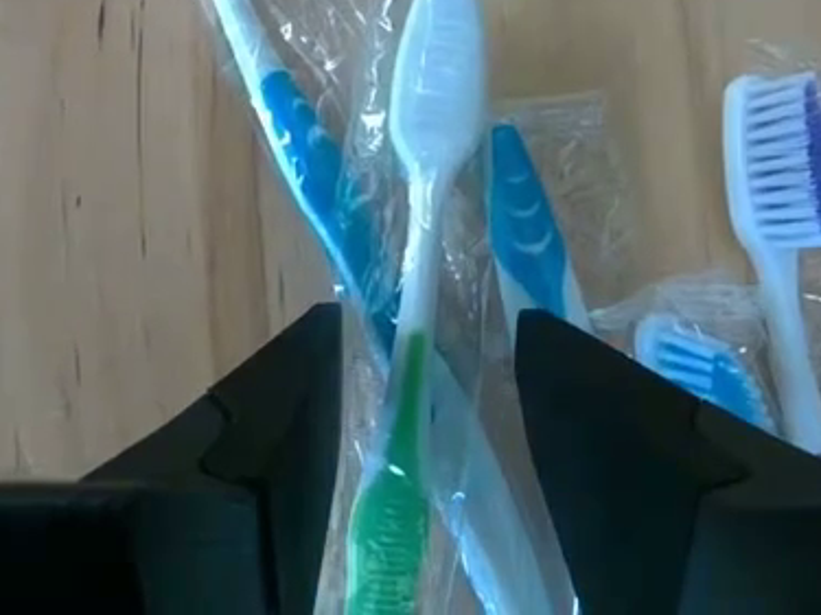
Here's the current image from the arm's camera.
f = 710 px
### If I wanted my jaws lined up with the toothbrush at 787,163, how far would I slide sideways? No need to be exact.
right 6 cm

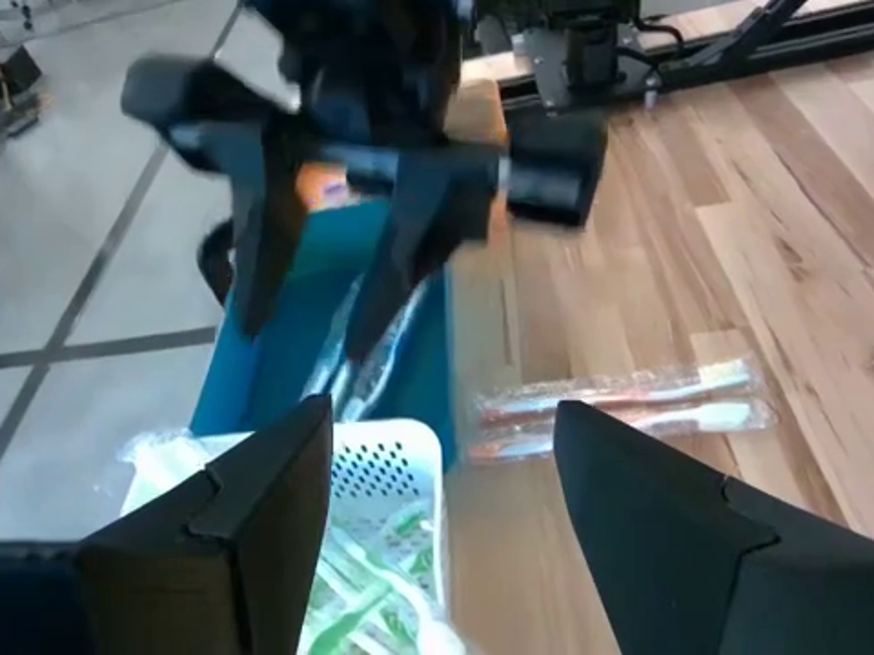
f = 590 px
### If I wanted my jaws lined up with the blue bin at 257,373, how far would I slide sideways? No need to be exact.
left 13 cm

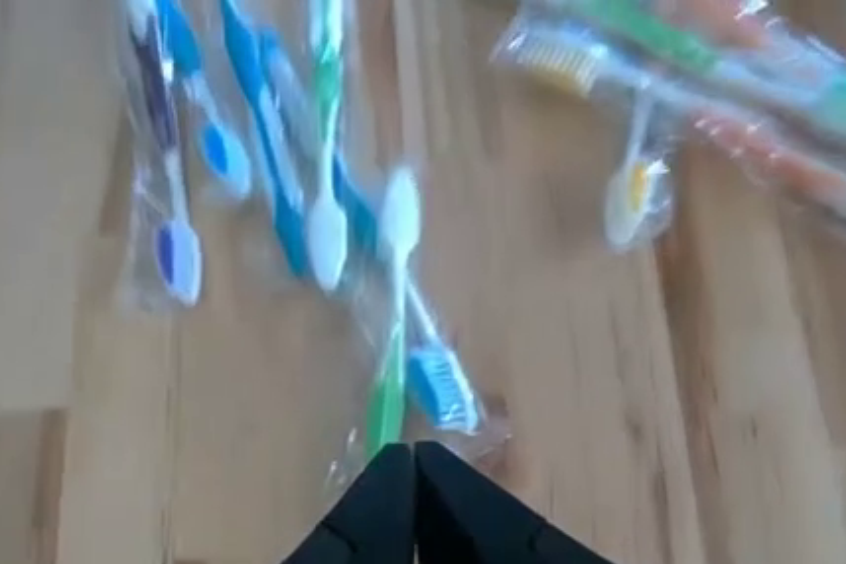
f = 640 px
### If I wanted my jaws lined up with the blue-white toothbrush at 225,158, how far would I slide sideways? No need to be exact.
left 6 cm

